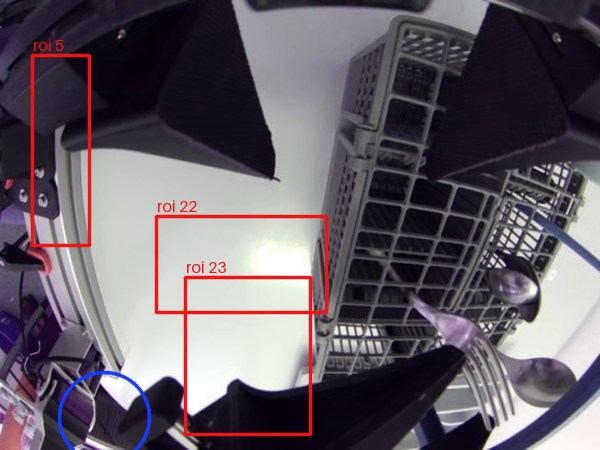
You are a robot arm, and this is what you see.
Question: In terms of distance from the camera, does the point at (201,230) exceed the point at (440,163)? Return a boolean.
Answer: true

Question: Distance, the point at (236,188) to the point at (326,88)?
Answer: 0.112 metres

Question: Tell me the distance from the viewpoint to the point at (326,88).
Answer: 0.203 metres

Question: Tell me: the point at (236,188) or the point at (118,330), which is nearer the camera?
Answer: the point at (236,188)

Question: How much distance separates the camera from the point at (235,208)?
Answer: 0.249 metres

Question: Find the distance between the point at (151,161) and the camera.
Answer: 0.228 metres

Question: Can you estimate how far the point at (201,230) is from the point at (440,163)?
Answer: 0.225 metres

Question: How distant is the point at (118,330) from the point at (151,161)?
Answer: 0.262 metres

